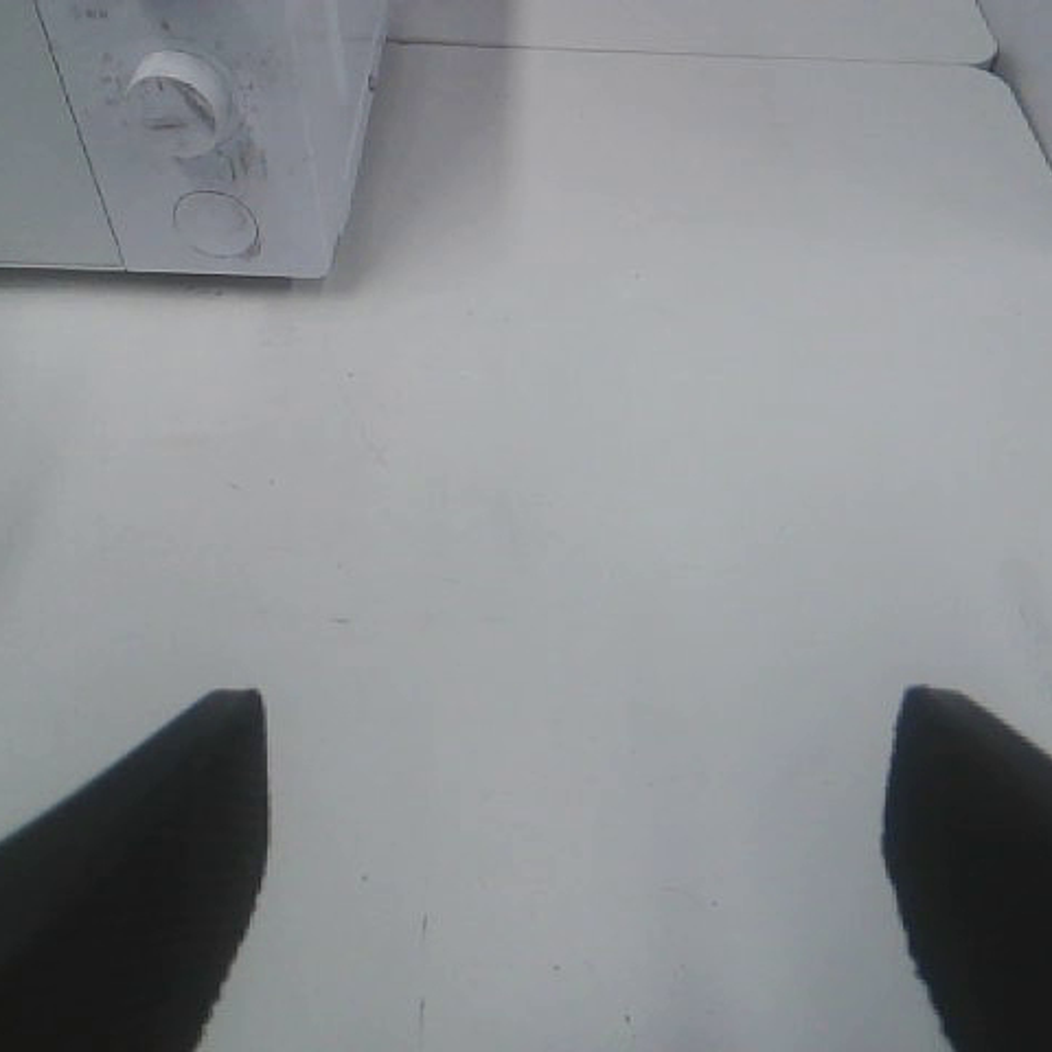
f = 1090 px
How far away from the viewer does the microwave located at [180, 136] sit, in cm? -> The depth is 43.6 centimeters.
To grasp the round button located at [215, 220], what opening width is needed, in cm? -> Something like 3.5 centimeters.
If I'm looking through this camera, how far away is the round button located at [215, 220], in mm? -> About 486 millimeters.
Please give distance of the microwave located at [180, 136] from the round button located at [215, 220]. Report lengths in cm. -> About 5.4 centimeters, straight-line.
